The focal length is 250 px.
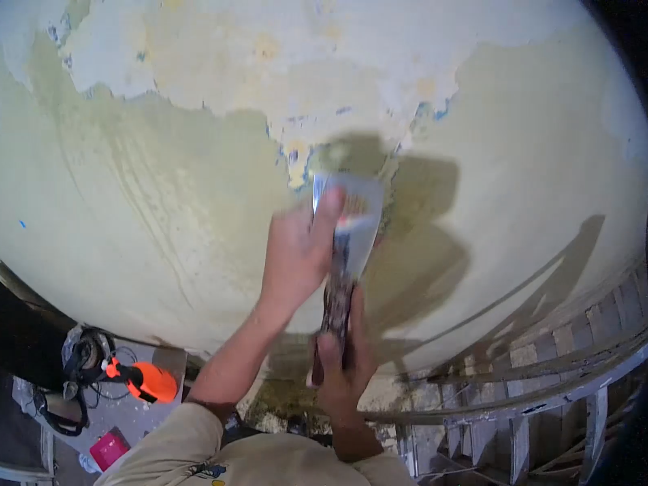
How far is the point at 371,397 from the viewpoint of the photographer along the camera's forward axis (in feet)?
4.137

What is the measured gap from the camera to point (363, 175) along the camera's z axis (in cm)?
21.1

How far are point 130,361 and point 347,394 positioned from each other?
0.920 meters

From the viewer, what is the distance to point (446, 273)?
1.200 ft

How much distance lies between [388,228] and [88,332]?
3.964ft

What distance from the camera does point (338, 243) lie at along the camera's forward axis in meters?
0.219

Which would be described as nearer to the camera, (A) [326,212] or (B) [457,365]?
(A) [326,212]

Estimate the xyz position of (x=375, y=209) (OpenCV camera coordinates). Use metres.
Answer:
(0.046, -0.030, 0.220)

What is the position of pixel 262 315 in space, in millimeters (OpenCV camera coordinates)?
(-53, 64, 208)

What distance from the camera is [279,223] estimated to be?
20.1 centimetres

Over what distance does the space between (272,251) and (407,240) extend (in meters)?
0.167

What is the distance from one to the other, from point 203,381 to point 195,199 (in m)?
0.220

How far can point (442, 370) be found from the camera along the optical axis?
4.139 ft

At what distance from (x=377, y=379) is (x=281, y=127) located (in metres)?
1.513

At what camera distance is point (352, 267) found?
220 millimetres

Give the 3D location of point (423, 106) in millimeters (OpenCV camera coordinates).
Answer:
(81, -103, 160)

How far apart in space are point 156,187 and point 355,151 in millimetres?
193

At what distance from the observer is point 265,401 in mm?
1171

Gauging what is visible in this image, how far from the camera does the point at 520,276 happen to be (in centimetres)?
38.1
